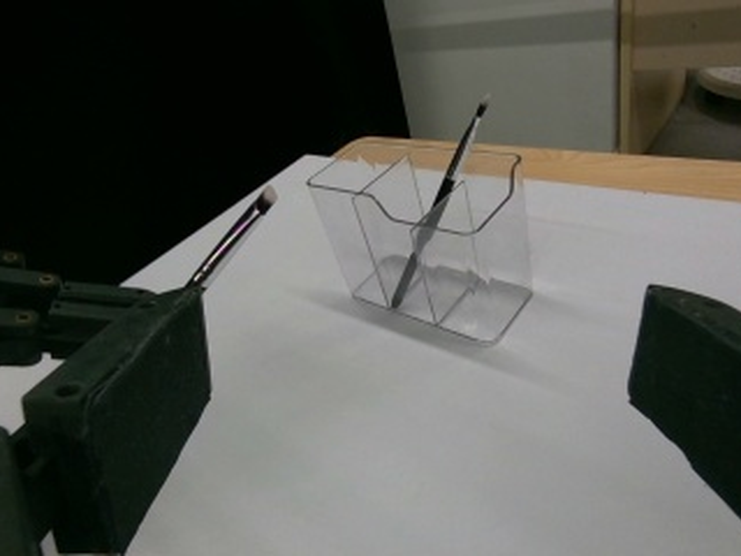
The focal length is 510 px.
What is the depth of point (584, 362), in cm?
28.5
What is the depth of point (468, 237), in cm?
26.4
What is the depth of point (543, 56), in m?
1.386
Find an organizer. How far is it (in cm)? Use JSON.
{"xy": [461, 239], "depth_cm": 26.8}
